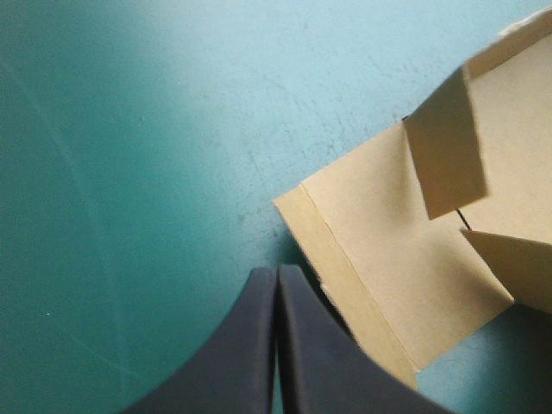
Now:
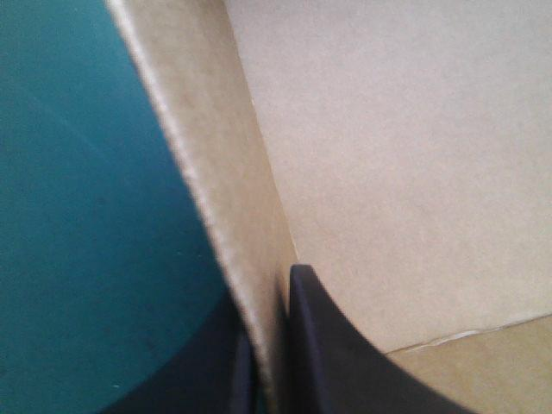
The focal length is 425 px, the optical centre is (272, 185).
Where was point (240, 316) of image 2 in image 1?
on the gripper
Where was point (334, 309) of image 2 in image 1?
on the gripper
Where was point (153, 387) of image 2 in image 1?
on the gripper
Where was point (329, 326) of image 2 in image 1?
on the gripper
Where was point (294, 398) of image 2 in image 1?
on the gripper
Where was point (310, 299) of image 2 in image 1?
on the gripper
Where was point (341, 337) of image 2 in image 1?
on the gripper
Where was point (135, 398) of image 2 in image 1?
on the gripper
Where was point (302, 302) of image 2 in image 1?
on the gripper
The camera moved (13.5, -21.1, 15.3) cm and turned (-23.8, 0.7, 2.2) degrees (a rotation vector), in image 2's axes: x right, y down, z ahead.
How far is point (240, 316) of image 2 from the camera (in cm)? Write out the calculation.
In image 1: it moves with the camera, so can't triangulate
Depth: about 8.9 cm
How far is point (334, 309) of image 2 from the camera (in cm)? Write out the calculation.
In image 1: it moves with the camera, so can't triangulate
Depth: about 9.1 cm
